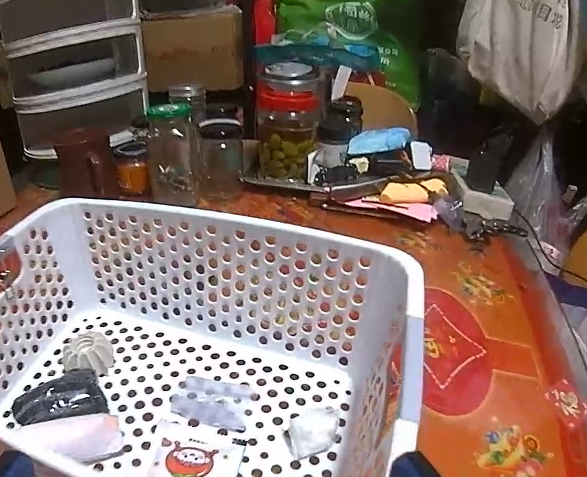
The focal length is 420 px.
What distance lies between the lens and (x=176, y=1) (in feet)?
2.833

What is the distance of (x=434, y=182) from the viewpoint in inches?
24.76

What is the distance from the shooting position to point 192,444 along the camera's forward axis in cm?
25.3

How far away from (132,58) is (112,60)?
0.041 metres

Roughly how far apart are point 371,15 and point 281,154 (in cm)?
59.0

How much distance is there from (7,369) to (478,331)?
1.488 feet

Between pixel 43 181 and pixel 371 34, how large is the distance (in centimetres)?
82.5

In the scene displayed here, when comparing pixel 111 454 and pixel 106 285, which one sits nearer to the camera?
pixel 111 454

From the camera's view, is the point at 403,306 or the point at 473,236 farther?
the point at 473,236

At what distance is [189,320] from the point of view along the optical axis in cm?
35.3

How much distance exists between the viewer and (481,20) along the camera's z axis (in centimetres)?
66.3

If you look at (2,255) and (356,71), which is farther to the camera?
(356,71)

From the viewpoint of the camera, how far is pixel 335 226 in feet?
1.844

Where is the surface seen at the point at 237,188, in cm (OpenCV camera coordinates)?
(-7.9, -7.4, 60.7)

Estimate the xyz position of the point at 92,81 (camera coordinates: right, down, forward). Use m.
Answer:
(-0.304, -0.271, 0.591)

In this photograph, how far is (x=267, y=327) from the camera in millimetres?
337

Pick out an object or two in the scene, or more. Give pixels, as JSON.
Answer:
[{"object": "clear packet", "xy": [211, 403]}]

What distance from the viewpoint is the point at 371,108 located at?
98.3 cm
